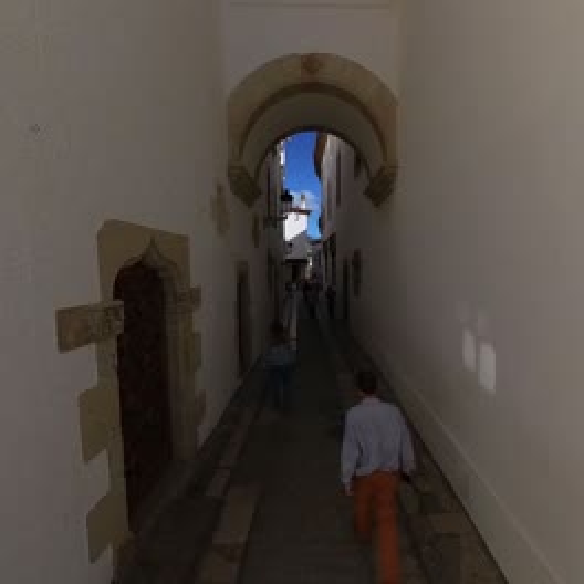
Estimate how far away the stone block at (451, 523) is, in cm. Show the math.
Edges: (430, 522), (470, 523)
Real size ≈ 32.0 cm
Size in pixels = √((470 - 430)² + (523 - 522)²) = 40 px
Focal length ≈ 540 px
Depth = focal length × real size / size in pixels = 540 × 32.0 / 40 = 432.0 cm
